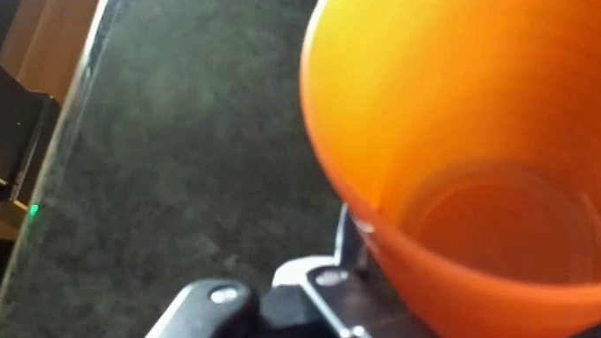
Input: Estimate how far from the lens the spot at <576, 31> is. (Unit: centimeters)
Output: About 13.0 centimeters
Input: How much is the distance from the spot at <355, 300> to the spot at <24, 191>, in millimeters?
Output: About 501 millimeters
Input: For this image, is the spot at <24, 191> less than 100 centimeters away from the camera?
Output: Yes
